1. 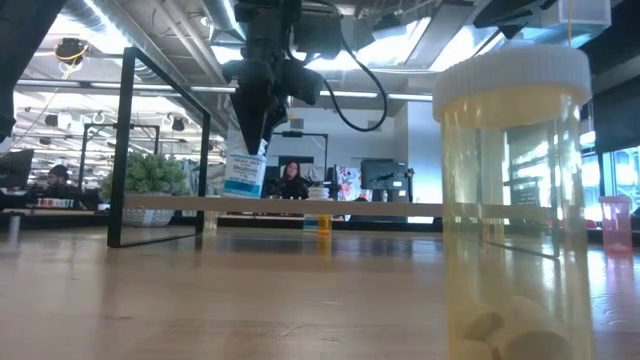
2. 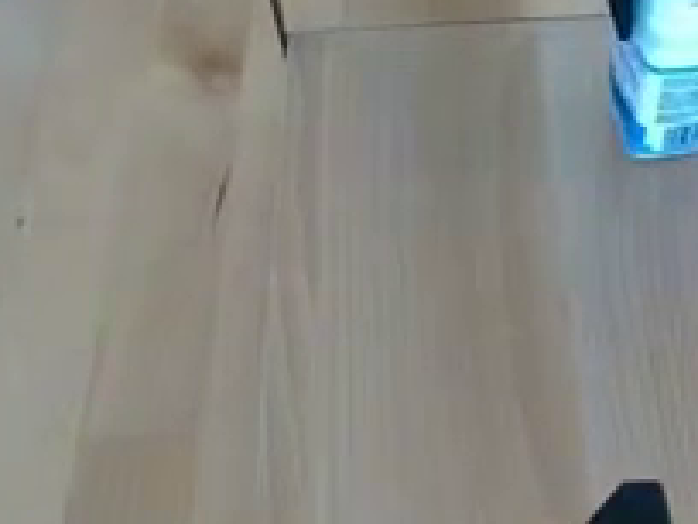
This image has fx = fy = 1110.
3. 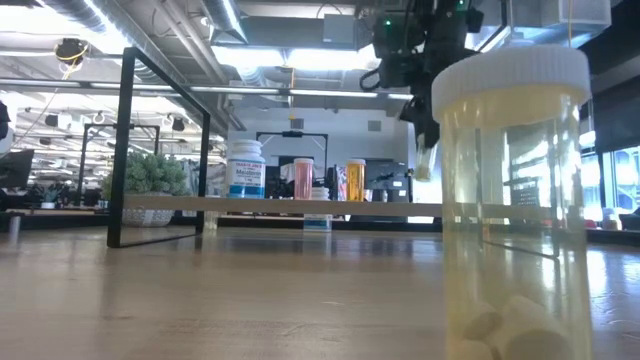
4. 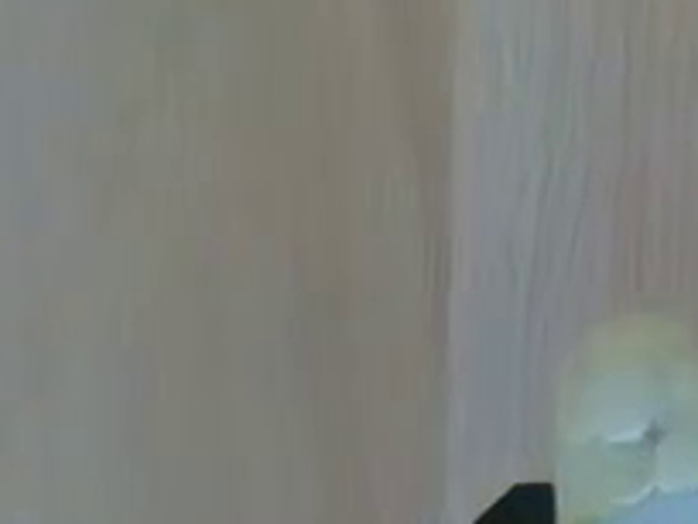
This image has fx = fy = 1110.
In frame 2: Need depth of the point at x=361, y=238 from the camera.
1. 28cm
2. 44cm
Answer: 2
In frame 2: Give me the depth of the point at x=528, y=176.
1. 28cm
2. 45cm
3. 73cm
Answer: 2
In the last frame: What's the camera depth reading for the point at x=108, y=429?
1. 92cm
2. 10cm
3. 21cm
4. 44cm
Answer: 3
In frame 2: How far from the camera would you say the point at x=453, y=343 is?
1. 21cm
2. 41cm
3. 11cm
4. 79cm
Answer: 2
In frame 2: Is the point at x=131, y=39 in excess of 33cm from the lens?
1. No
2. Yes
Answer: 2
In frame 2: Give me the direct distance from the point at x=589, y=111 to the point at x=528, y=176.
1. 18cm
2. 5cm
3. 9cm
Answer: 2
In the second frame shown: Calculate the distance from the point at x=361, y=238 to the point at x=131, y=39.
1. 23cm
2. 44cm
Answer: 1
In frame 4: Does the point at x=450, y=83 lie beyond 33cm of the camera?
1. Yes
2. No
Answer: 2
